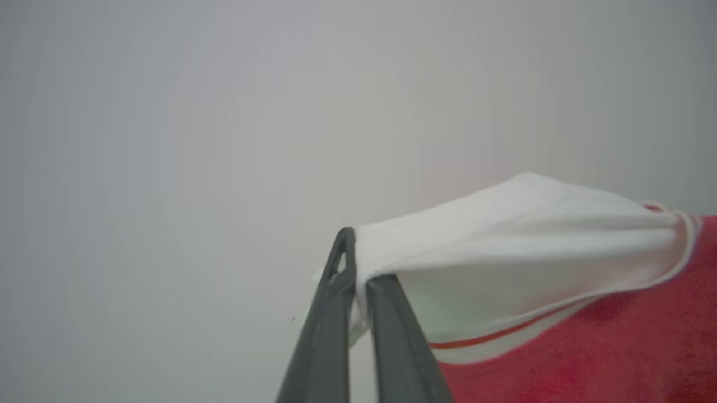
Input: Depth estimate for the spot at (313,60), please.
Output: 345 millimeters.
